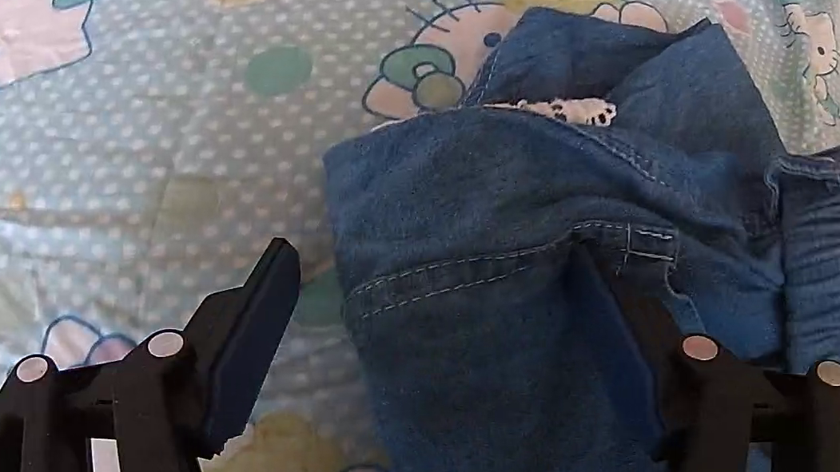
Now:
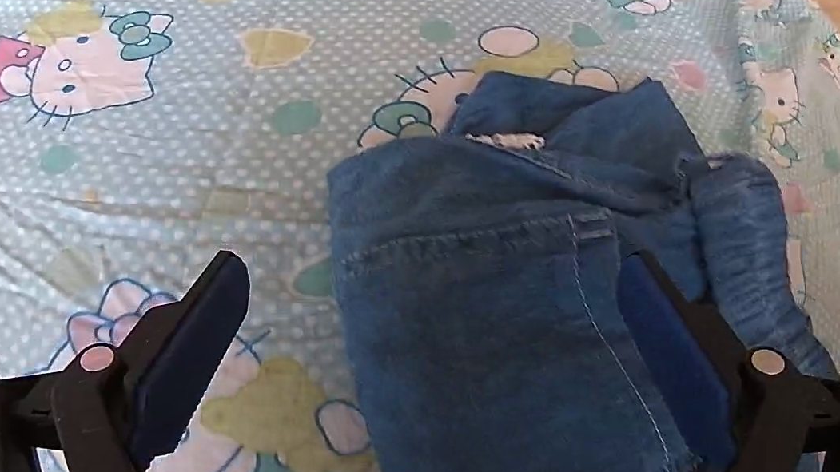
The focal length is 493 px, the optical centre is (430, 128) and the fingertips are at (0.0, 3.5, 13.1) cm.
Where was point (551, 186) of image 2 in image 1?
[630, 184]
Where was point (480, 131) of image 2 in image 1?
[532, 92]
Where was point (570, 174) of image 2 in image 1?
[649, 171]
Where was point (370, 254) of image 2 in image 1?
[400, 279]
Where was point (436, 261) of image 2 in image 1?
[492, 285]
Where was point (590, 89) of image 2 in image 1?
[641, 29]
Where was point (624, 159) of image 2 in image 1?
[698, 135]
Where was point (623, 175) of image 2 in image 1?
[707, 173]
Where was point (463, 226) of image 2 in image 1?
[525, 239]
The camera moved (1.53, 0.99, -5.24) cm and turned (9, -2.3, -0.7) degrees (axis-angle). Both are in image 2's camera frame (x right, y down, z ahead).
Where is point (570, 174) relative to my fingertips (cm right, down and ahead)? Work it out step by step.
Same point in image 1: (649, 171)
Lens distortion: too large to triangulate
Estimated depth ≈ 16.8 cm
Right of the camera = (x - centre x) * depth / focal length = (570 - 430) * 16.8 / 493 = 4.8 cm
Down from the camera = (y - centre y) * depth / focal length = (174 - 128) * 16.8 / 493 = 1.6 cm
From the fingertips = (right, down, depth) - fingertips = (4.8, 1.6, 16.8) - (0.0, 3.5, 13.1) = (4.8, -1.9, 3.7) cm
Would the fingertips close on that exact spot? no
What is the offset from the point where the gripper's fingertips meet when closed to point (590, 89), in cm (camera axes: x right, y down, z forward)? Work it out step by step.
Same point in image 1: (641, 29)
Lens distortion: too large to triangulate
Estimated depth ≈ 23.8 cm
Right of the camera ≈ 8.0 cm
Down from the camera ≈ -2.0 cm
From the fingertips = (right, down, depth) - fingertips = (8.0, -2.0, 23.8) - (0.0, 3.5, 13.1) = (8.0, -5.5, 10.7) cm
Would the fingertips close on that exact spot? no
